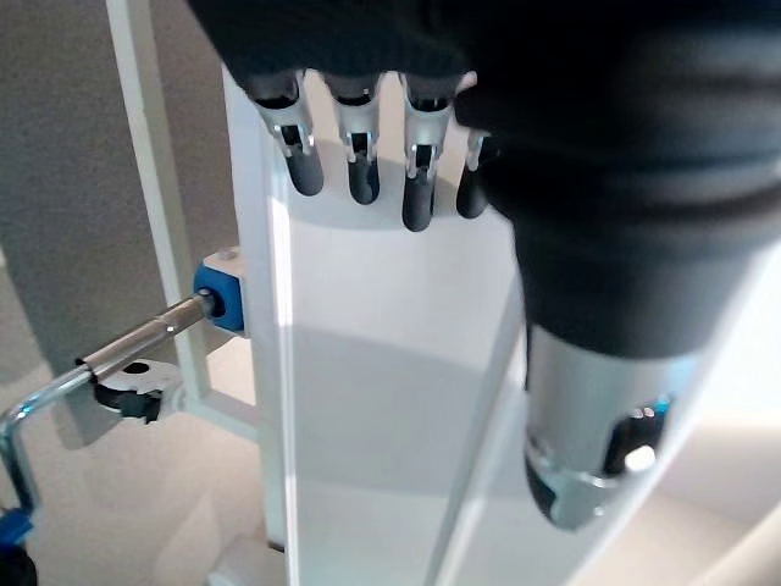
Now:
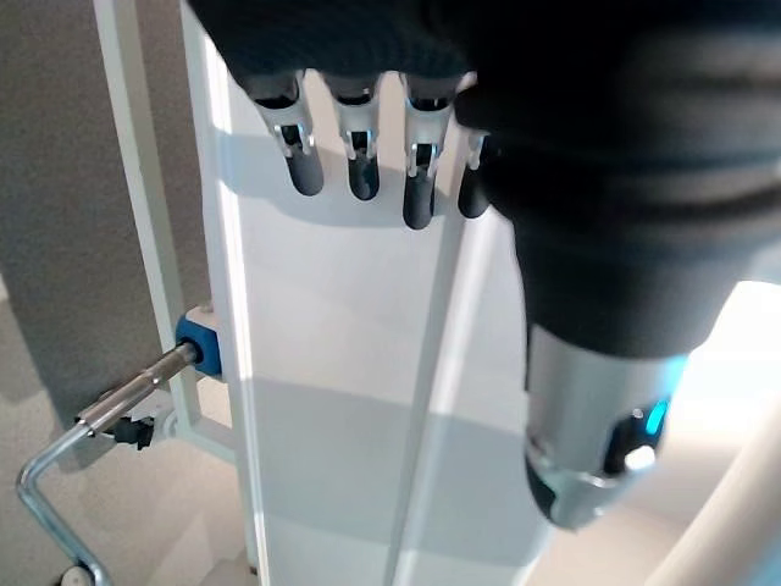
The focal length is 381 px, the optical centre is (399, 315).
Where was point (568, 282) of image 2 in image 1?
on the gripper
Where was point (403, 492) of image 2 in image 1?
[443, 464]
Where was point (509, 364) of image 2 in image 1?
hidden
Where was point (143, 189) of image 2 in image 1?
[149, 140]
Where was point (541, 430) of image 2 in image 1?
on the gripper
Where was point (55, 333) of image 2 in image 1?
[56, 301]
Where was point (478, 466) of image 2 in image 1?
hidden
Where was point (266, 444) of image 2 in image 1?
[290, 413]
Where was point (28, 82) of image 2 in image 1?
[24, 24]
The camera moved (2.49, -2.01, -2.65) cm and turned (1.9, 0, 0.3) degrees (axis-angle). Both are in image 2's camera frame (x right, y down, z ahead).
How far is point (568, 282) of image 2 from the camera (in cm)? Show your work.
Match in image 1: it moves with the camera, so can't triangulate
Depth by eye ≈ 5.3 cm
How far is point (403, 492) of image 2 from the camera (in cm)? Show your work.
Match in image 1: (443, 464)
Lens distortion: small
Without the rotation = (443, 464) rotated by (-1.9, 0, -0.3) degrees = (444, 479)
Shift in x = 444 − 403 = 41 px
Pixels from centre = 444 − 399 = 45 px
Depth = (focal length × move right − pixels from centre × move ahead) ÷ shift = (381 × 2.49 − 45 × (-2.65)) ÷ 41 = (948.69 − (-119.25)) ÷ 41 = 1067.94 ÷ 41 = 26.0 cm
